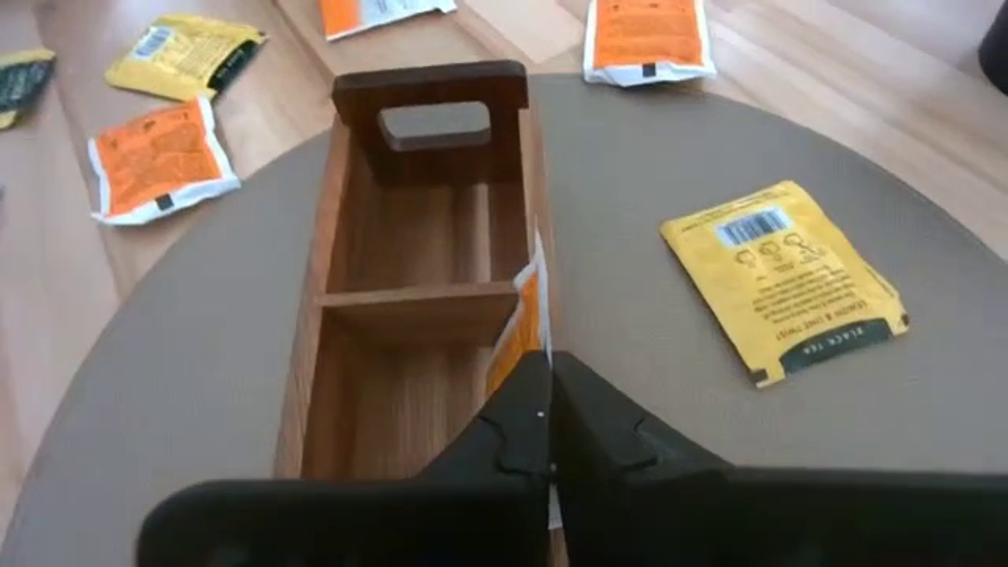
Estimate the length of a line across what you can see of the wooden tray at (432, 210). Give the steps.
Physical size ~ 6.5 cm
Edges: (311, 255), (510, 287)
Apparent size = sqrt((510 - 311)**2 + (287 - 255)**2) = 202 px
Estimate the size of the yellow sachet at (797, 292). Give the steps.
Physical size ~ 7.2 cm
Edges: (739, 198), (836, 354)
Apparent size = sqrt((836 - 739)**2 + (354 - 198)**2) = 184 px
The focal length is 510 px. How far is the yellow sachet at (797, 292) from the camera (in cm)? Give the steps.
Distance from the camera = focal length * physical size / apparent size = 510 * 7.2 / 184 = 20.0 cm
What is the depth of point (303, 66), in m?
0.291
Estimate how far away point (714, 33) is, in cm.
27.9
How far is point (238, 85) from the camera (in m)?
0.287
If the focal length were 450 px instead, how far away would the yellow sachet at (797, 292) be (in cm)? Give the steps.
Distance from the camera = focal length * physical size / apparent size = 450 * 7.2 / 184 = 17.6 cm
